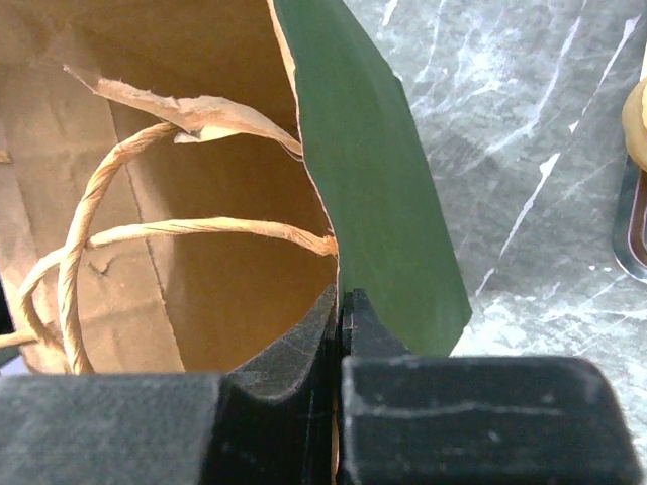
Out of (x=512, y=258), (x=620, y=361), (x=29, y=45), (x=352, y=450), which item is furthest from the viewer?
(x=512, y=258)

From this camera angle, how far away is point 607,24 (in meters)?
0.329

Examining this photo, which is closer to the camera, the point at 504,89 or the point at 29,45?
the point at 29,45

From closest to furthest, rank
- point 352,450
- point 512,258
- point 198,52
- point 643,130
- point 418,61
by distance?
point 352,450 < point 198,52 < point 643,130 < point 512,258 < point 418,61

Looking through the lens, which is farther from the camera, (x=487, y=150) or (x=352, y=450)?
(x=487, y=150)

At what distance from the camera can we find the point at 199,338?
0.225 m

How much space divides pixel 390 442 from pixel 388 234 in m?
0.148

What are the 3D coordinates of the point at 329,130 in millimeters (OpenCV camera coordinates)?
(2, -37, 146)

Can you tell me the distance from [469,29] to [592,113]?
141 millimetres

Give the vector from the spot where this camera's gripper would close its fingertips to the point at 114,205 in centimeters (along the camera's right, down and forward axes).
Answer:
(-10.8, -3.6, 7.2)

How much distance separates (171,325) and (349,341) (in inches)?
5.67

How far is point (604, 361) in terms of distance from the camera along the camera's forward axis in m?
0.330

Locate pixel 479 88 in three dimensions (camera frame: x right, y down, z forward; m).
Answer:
(0.145, -0.143, 0.393)

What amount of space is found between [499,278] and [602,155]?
13.1cm

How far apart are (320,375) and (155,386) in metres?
0.044

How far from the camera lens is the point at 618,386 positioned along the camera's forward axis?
1.062 ft

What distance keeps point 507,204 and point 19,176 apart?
0.345 meters

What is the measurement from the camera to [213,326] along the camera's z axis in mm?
232

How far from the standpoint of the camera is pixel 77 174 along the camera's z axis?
217 millimetres

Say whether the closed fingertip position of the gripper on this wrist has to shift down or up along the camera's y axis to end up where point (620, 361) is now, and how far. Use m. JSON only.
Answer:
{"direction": "down", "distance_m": 0.075}

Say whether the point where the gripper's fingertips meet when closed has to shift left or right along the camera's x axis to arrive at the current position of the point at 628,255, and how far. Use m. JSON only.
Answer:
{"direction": "right", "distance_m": 0.225}

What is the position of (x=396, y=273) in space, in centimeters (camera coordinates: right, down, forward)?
(3.0, 1.2, 17.7)

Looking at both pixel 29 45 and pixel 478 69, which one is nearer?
pixel 29 45

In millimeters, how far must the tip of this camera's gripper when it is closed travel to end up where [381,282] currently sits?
19

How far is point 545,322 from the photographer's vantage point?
0.358 metres

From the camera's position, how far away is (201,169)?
0.258 m

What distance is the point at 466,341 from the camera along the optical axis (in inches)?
15.74
